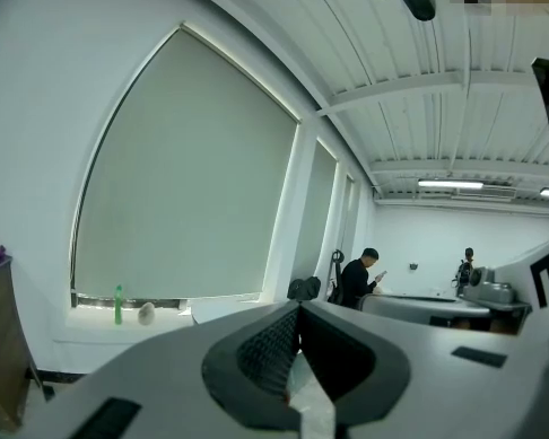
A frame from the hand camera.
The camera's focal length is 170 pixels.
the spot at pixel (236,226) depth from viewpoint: 4.9 ft
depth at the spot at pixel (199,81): 3.6 ft
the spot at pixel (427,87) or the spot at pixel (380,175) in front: The spot at pixel (427,87)
